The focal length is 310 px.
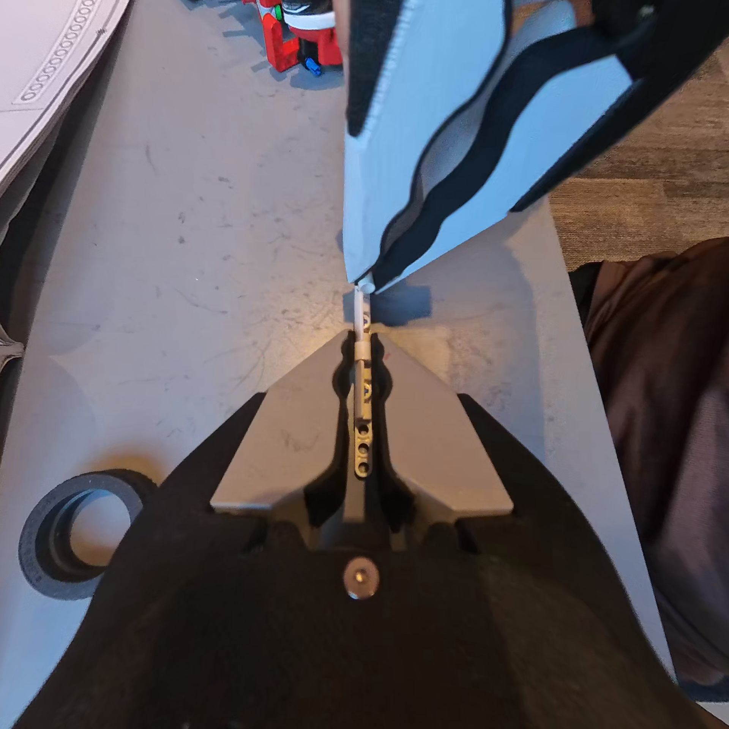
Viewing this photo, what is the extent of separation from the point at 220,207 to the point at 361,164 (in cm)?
11.0

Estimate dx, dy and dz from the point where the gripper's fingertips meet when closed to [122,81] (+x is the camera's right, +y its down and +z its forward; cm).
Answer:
(-13.9, -14.8, 2.4)

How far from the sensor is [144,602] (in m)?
0.050

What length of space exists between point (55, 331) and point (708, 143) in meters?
2.029

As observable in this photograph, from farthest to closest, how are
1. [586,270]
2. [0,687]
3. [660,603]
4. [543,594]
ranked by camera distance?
[586,270], [660,603], [0,687], [543,594]

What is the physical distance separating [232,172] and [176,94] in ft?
0.206

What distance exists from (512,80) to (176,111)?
18.7cm

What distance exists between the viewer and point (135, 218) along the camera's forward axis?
0.157 m

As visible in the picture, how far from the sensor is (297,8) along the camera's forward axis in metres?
0.160

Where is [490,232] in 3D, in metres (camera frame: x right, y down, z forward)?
(0.074, -0.077, 0.179)

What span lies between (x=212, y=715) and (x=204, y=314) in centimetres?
14.4

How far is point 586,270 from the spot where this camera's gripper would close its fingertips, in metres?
0.285

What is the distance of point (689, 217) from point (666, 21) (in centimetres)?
157.8

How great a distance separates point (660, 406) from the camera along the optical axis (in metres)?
0.196

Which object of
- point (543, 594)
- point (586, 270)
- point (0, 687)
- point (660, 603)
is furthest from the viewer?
point (586, 270)

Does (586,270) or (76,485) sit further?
(586,270)

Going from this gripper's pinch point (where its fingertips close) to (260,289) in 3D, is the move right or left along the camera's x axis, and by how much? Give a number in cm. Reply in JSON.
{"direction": "left", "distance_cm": 5.3}

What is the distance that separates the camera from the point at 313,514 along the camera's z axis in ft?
0.233

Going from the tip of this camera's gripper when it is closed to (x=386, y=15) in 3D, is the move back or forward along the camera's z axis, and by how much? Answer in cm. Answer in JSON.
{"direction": "back", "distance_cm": 8.8}

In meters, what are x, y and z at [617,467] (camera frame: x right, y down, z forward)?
(0.126, 0.051, 0.152)

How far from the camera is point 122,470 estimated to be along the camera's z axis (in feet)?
0.411

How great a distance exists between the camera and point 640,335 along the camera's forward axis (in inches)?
8.67

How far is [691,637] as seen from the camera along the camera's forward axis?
0.207 meters

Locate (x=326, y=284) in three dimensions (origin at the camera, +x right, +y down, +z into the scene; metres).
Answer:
(-0.020, -0.042, 0.160)

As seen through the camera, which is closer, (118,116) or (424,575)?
(424,575)

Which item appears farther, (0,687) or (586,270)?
(586,270)

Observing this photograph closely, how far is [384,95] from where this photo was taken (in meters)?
0.076
